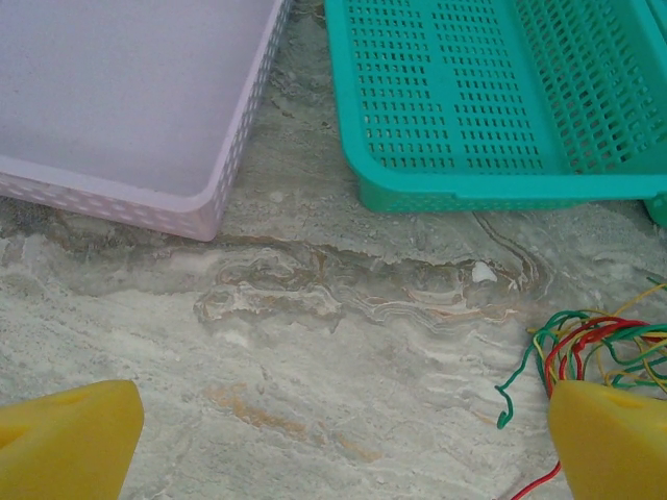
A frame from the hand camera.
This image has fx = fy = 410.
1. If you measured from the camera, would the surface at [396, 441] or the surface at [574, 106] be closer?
surface at [396, 441]
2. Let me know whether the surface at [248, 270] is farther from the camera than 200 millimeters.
yes
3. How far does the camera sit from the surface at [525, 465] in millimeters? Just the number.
286
